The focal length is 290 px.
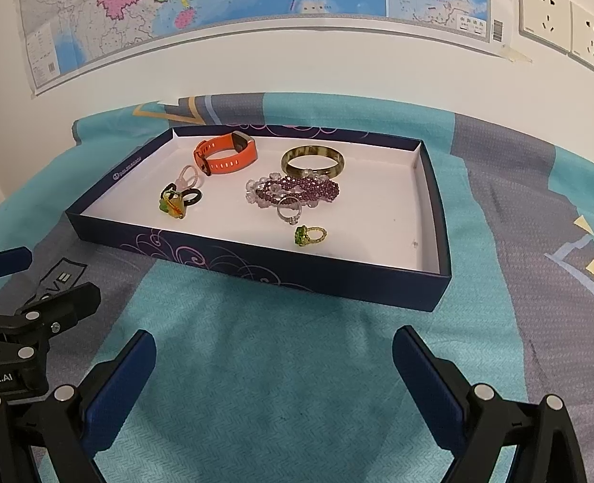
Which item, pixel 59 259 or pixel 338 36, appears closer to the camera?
pixel 59 259

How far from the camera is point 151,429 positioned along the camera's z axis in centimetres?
10.9

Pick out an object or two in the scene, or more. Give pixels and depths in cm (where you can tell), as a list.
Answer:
- green-stone ring [309,236]
- purple bead bracelet [300,190]
- orange watch band [226,153]
- dark blue tray [271,271]: 16.8 cm
- mottled bangle [313,162]

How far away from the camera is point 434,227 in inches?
7.35

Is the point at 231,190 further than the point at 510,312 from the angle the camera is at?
Yes

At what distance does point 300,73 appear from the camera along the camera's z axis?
341 mm

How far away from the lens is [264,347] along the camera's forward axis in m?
0.146

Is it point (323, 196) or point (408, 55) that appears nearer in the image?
point (323, 196)

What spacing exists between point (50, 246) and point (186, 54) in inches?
12.82

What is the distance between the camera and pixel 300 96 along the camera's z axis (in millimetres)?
351

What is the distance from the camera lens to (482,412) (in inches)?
2.19

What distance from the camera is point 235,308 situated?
165 millimetres

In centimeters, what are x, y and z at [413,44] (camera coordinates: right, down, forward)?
(14.6, -23.9, 27.8)

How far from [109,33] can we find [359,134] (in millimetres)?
457

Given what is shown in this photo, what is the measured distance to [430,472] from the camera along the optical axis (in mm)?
90

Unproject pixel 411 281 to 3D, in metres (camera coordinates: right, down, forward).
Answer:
(0.060, 0.021, 0.144)

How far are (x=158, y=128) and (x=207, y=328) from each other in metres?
0.397

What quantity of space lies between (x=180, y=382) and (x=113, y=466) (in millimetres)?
61
